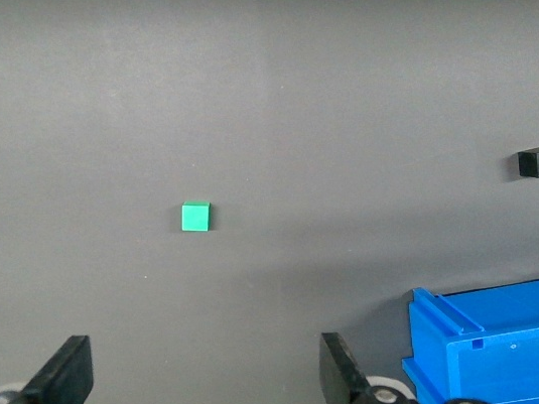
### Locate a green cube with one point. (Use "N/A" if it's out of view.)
x=195, y=216

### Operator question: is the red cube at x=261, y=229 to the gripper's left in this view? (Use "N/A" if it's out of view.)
N/A

